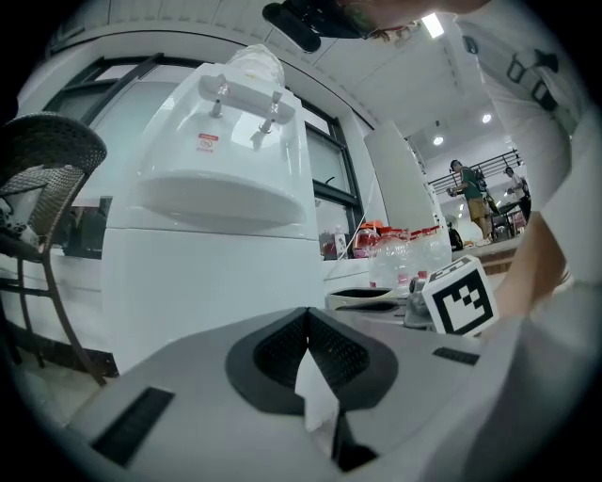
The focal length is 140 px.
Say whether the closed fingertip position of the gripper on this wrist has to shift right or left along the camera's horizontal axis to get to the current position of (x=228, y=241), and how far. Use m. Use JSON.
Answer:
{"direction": "left", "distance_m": 0.102}

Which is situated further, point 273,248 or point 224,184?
point 273,248

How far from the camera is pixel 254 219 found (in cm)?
17.6

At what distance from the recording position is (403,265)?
1.886 ft

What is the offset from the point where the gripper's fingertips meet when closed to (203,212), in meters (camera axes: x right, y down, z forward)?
(-0.119, -0.084, 0.028)

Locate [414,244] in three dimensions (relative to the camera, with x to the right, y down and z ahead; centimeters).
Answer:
(74.9, 3.4, 82.0)

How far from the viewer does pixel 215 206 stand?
5.60 inches

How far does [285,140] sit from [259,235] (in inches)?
9.49

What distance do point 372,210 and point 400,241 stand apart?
2.714ft

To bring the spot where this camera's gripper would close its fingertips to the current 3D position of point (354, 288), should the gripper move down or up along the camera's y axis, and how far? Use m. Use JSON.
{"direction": "down", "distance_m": 0.192}

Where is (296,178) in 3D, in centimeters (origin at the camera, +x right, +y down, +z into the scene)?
(-1.3, -11.8, 26.2)

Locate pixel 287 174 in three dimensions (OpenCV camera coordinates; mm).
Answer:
(-32, -128, 264)

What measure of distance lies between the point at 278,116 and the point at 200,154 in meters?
0.227

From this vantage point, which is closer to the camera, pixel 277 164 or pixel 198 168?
pixel 198 168

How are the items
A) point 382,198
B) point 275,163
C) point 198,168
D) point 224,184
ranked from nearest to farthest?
point 224,184 → point 198,168 → point 275,163 → point 382,198

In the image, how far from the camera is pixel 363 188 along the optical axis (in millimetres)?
1497

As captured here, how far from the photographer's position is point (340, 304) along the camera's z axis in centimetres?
52.1

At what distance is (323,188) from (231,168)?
44.89 inches

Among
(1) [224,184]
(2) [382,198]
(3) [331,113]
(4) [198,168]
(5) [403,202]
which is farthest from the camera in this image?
(3) [331,113]

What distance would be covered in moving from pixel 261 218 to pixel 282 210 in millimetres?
31

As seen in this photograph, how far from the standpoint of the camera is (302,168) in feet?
0.878

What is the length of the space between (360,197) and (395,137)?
30.09 inches

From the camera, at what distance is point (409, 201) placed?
1095 mm

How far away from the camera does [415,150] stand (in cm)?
457.0

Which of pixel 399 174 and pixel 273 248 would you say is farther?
pixel 399 174

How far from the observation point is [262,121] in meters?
0.264

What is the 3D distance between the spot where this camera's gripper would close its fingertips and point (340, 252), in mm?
749
